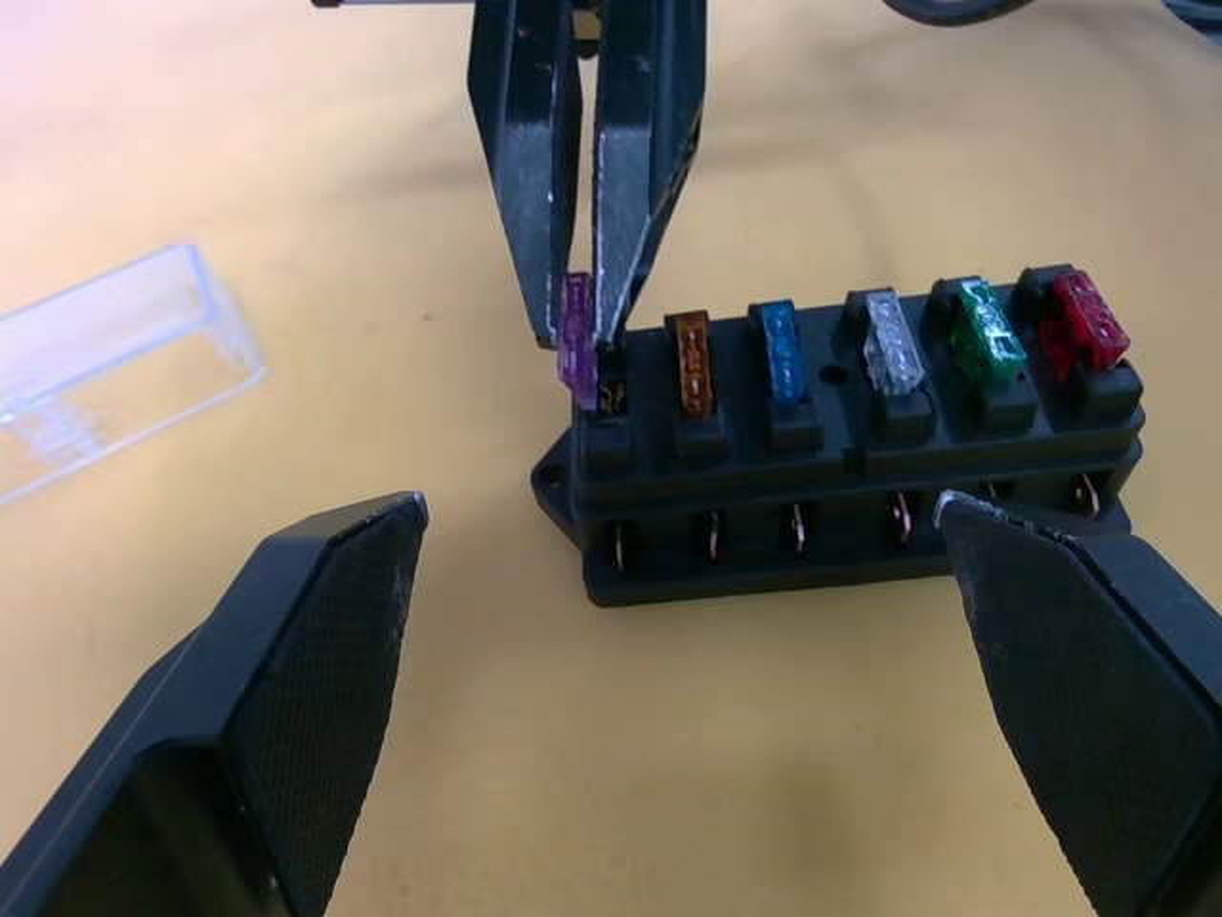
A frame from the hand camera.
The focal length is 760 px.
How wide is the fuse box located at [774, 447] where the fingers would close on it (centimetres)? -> Approximately 4.7 centimetres.
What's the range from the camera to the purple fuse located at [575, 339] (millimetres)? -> Close to 108 millimetres.
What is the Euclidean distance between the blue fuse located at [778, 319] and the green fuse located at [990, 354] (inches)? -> About 1.3 inches.
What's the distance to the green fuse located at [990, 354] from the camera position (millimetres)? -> The green fuse located at [990, 354] sits about 114 millimetres away.
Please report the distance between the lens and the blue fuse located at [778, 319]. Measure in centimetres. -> About 12.1 centimetres.
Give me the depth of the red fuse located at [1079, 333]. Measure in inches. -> Its depth is about 4.6 inches.
